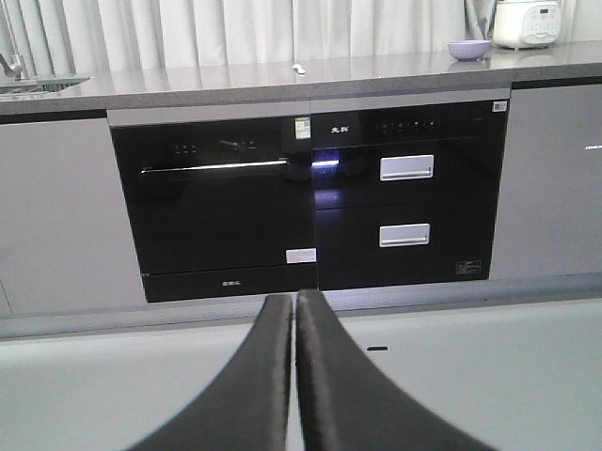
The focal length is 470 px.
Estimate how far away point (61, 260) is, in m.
1.535
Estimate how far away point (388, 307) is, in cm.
167.4
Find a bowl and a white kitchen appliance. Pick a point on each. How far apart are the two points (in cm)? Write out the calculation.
Bowl: at (465, 51), depth ≈ 151.1 cm
White kitchen appliance: at (528, 23), depth ≈ 169.7 cm
Difference across the image ≈ 33.4 cm
Depth difference = 169.7 - 151.1 = 18.6 cm
Distance = √(difference across the image² + depth difference²) = √(33.4² + 18.6²) = 38.2 cm
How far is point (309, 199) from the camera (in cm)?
151.8
